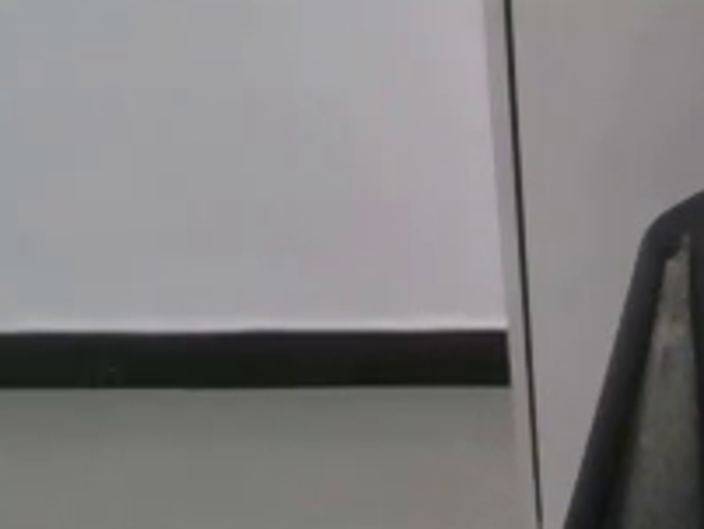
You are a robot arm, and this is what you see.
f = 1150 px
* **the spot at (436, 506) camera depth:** 96cm
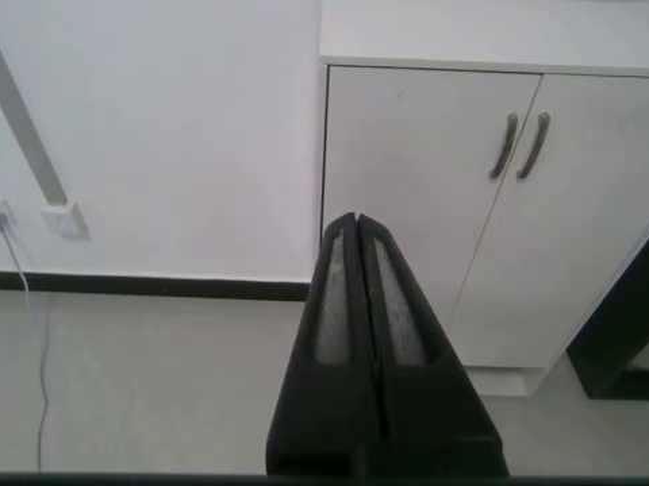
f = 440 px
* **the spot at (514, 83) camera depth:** 48cm
